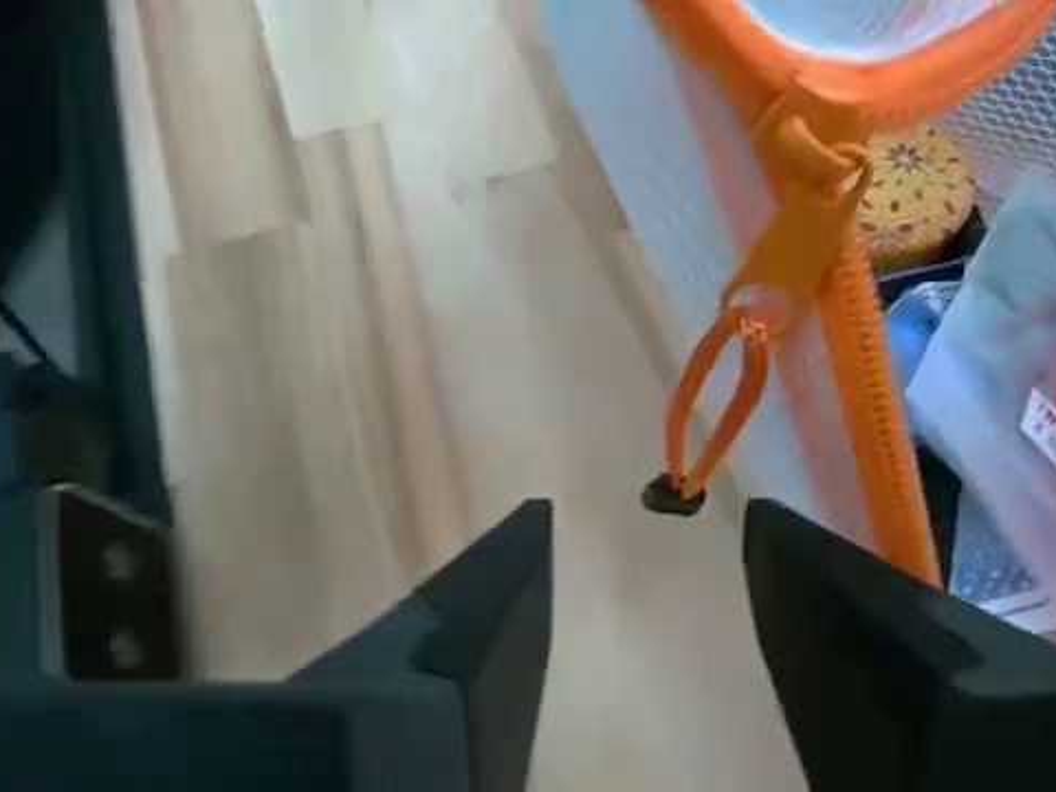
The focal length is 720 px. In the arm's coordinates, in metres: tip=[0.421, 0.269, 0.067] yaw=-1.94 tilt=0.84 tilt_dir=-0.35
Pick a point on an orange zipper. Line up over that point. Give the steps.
Orange zipper: pixel (810, 102)
Spot straight below the gripper: (629, 613)
Error right in the picture: about 0.013 m
Error up in the picture: about 0.024 m
Picture right, in the arm's axes = (cos(yaw), sin(yaw)) = (cos(-1.94), sin(-1.94)) = (-0.361, -0.933)
Picture up, in the arm's axes = (-sin(yaw), cos(yaw)) = (0.933, -0.361)
Move = error right * picture right + error up * picture up = 0.013 * (-0.361, -0.933) + 0.024 * (0.933, -0.361) = (0.018, -0.021) m
Target = tip + move = (0.421, 0.269) + (0.018, -0.021) = (0.439, 0.248) m
Distance to move = sqrt(0.018^2 + (-0.021)^2) = 0.028 m
Lined up before the move (within 0.02 m)? 0.028 >= 0.02, so no
